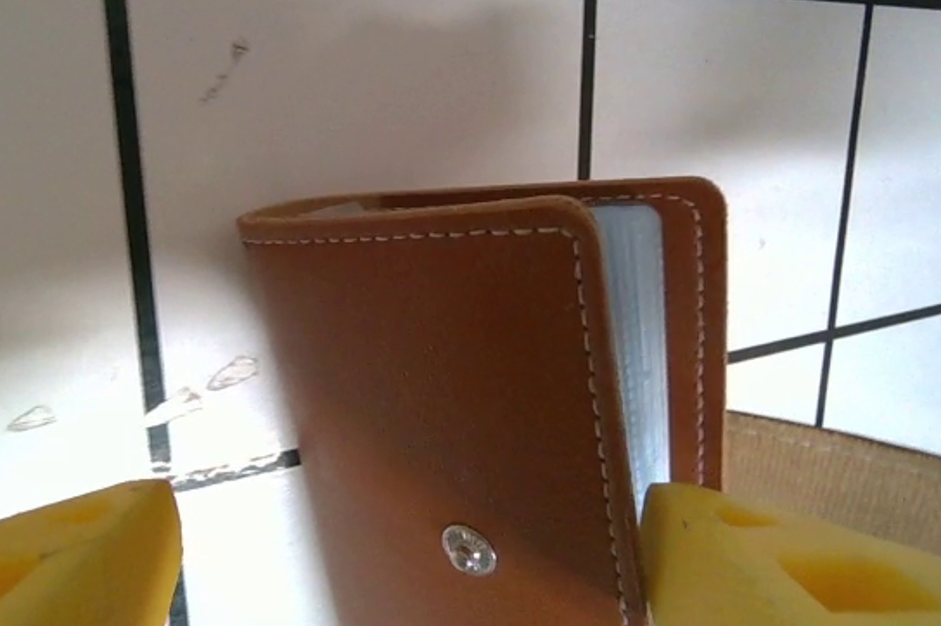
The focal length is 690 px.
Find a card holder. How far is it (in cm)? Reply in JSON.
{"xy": [454, 400], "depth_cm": 9.6}
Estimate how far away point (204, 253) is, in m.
0.128
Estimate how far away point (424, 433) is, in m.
0.102
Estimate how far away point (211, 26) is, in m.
0.121
